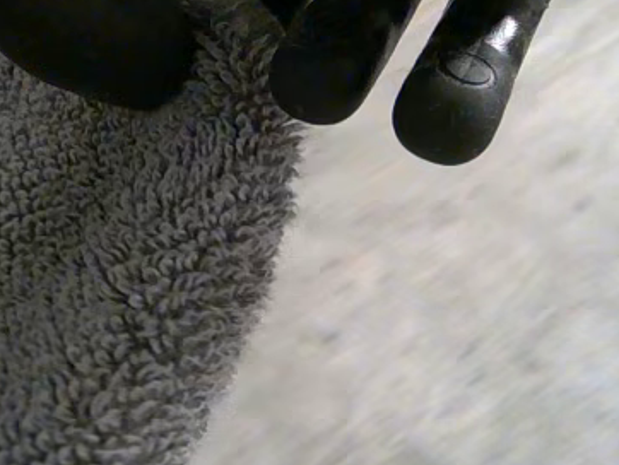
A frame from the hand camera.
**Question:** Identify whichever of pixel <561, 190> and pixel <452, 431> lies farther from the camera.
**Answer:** Pixel <561, 190>

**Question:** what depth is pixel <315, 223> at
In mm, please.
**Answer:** 573 mm

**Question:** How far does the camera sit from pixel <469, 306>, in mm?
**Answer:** 566 mm

